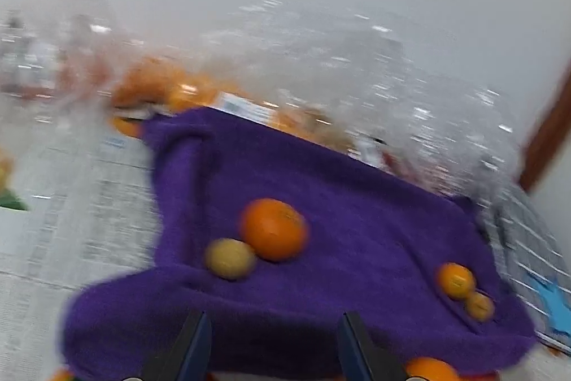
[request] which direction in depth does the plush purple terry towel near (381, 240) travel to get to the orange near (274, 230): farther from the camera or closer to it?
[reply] closer
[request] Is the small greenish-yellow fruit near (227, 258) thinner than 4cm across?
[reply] yep
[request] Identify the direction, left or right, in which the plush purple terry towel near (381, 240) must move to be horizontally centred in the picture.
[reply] left
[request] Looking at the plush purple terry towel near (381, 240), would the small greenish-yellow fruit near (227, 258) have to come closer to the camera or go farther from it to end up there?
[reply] farther
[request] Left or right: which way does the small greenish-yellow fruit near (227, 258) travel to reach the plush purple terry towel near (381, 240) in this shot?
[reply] right
